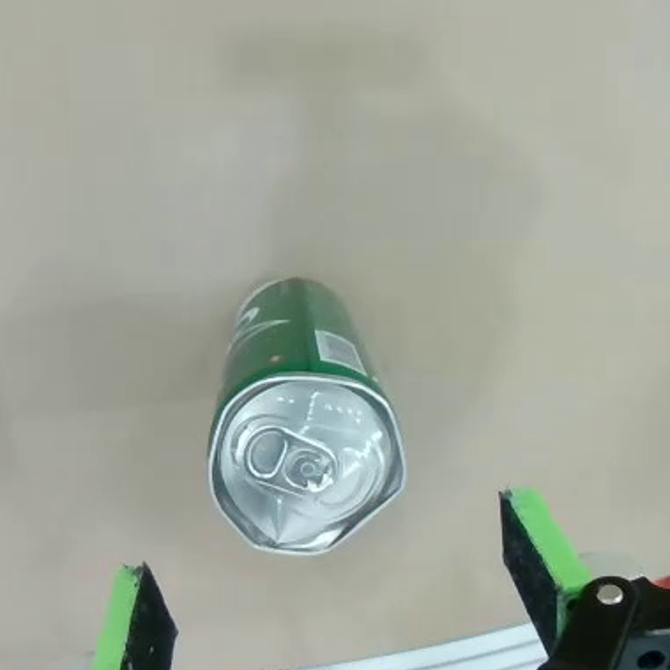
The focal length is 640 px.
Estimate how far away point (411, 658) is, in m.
0.533
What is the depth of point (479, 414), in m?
0.313
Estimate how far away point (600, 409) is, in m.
0.314
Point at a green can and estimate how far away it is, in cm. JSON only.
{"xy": [304, 439], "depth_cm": 15.8}
